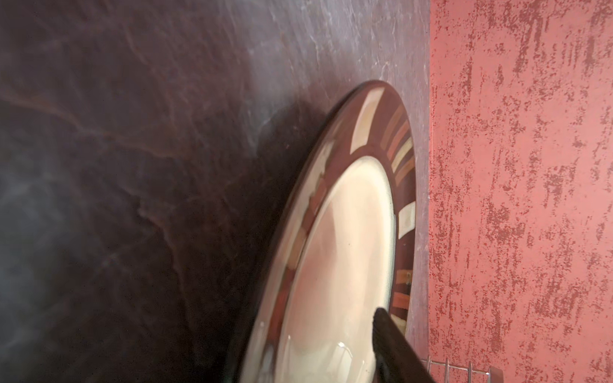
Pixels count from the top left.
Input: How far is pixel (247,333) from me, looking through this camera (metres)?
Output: Approx. 0.063 meters.
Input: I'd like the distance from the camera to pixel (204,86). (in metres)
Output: Approx. 0.075 meters.
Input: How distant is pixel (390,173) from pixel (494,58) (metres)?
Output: Approx. 0.306 meters.
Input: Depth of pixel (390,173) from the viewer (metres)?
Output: Approx. 0.174 meters.
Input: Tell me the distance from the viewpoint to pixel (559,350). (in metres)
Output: Approx. 0.437 meters.
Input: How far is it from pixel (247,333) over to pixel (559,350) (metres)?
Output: Approx. 0.639 meters.
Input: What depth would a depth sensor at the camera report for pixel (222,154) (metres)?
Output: Approx. 0.082 meters.
